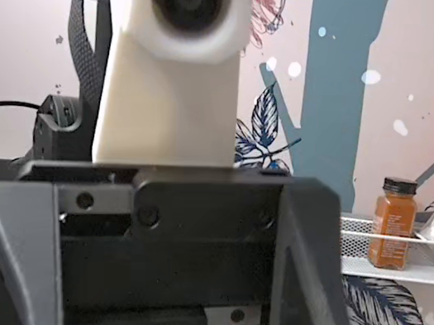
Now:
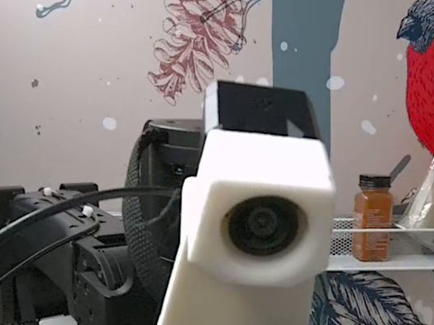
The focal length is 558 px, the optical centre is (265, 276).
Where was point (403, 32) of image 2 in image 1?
out of view
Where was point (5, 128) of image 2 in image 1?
[24, 83]
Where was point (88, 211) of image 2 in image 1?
moved
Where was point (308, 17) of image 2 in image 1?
[351, 5]
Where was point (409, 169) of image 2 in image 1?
out of view
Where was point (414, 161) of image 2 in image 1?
out of view
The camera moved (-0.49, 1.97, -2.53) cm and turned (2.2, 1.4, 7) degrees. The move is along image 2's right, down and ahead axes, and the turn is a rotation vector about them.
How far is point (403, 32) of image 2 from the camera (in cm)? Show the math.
Match in image 1: out of view, so can't triangulate
Depth: about 76.1 cm
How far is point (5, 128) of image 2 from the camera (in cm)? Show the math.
Match in image 1: (24, 83)
Lens distortion: small, but non-square pixels can throw off triangulation
Depth: about 69.9 cm
